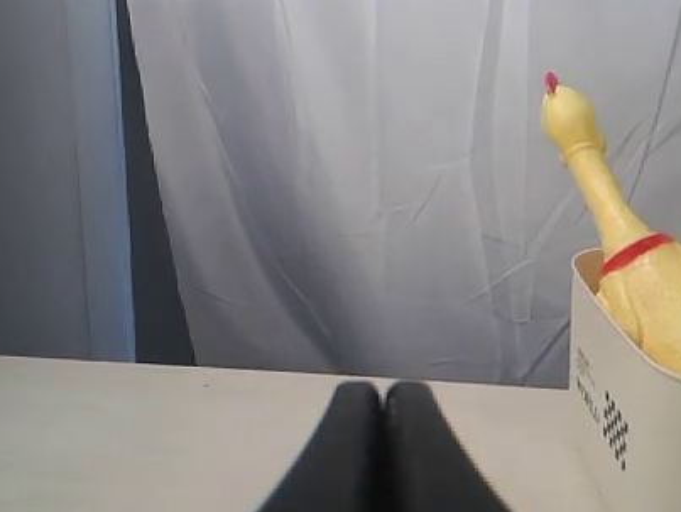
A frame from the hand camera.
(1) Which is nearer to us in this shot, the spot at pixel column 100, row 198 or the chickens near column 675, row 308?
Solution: I'd say the chickens near column 675, row 308.
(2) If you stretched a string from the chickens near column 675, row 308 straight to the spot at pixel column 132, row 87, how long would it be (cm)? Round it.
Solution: Just about 69 cm.
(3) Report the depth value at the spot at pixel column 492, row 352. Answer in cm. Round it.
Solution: 90 cm.
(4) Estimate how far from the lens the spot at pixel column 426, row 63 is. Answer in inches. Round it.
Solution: The spot at pixel column 426, row 63 sits about 31 in away.
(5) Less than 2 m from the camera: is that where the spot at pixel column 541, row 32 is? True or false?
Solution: true
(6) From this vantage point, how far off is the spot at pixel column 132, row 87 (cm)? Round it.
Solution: Estimated at 98 cm.
